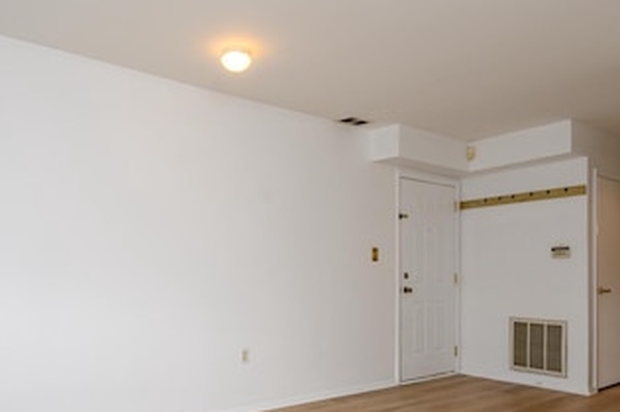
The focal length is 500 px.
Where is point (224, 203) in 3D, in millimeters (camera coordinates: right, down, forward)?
(-701, -2, 3990)

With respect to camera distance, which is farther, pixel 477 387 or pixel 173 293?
pixel 477 387

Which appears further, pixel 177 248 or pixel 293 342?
pixel 293 342

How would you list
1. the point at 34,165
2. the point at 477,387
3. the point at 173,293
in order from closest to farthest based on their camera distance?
the point at 34,165 → the point at 173,293 → the point at 477,387

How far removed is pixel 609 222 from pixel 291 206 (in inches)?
128

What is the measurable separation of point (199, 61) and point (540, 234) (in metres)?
3.85

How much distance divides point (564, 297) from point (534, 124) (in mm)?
1683

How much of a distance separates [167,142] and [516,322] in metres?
4.05

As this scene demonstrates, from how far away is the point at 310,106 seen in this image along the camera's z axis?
452 centimetres

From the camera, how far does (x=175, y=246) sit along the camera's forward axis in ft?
11.9

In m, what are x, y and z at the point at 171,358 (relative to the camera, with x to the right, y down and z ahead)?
(-1.04, 1.14, 3.51)

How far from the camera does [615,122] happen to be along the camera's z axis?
5194mm

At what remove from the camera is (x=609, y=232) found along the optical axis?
17.8 feet

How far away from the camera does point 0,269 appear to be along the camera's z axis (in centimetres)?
278

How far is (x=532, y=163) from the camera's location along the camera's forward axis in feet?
18.0

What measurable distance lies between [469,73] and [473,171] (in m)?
2.10

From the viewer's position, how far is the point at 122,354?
324 centimetres

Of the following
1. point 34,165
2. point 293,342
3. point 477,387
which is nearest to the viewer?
point 34,165

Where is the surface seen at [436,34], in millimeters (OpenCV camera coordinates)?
(723, -990, 3308)

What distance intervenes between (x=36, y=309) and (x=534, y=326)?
4.71 meters

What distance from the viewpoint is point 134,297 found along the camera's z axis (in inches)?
132

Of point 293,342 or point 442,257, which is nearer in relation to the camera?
point 293,342

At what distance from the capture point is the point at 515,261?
5.60 m
